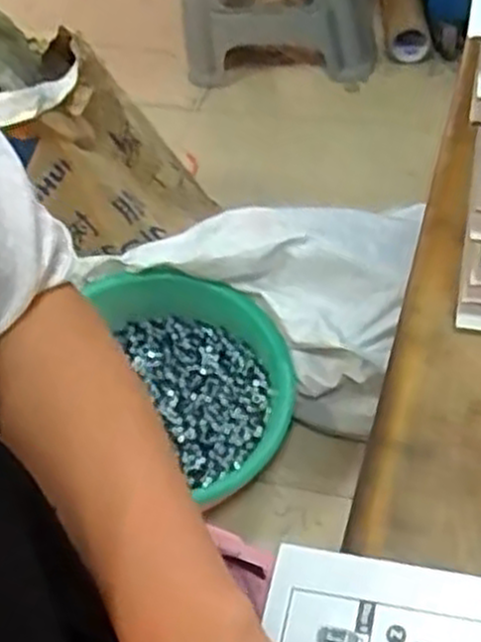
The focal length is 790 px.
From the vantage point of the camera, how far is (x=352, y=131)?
1563mm

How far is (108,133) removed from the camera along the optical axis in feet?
3.933

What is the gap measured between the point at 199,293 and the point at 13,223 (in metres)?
0.786

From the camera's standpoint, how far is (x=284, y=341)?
3.706 ft

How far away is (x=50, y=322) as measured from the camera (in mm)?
391

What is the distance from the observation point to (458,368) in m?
0.429

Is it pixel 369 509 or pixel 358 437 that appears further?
pixel 358 437

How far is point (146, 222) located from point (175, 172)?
0.752 feet

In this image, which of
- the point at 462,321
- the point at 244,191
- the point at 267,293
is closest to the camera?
the point at 462,321

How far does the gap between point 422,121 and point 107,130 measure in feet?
1.970

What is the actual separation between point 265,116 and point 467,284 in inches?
52.80

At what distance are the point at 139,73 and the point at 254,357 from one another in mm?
1164

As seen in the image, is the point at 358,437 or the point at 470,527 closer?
the point at 470,527

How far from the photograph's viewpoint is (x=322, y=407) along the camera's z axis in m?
1.161

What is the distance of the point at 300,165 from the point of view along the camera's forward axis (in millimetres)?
1546

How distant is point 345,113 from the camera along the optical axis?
161.9 centimetres

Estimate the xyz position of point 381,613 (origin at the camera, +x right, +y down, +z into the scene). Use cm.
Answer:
(6.5, 13.6, 35.5)

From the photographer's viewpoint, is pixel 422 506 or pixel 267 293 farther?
pixel 267 293

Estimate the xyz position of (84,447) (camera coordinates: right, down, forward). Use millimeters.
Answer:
(-64, 54, 346)

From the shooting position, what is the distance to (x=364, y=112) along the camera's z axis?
62.94 inches

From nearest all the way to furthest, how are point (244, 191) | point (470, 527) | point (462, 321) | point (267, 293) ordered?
point (470, 527)
point (462, 321)
point (267, 293)
point (244, 191)

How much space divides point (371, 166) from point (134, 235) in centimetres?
51.2

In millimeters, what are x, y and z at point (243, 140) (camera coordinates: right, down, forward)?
(12, -358, 1621)
